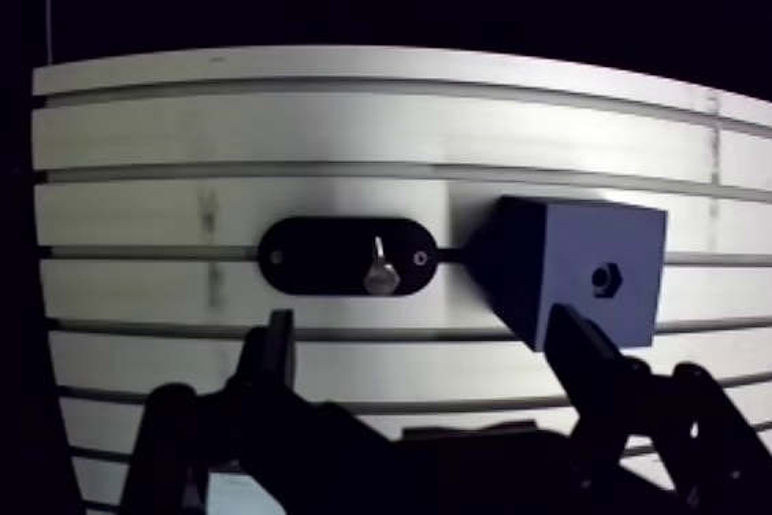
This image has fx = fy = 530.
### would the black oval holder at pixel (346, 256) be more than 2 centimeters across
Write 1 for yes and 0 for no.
1

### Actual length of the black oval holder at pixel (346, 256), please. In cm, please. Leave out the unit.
10.5

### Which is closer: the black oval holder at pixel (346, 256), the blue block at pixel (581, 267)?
blue block

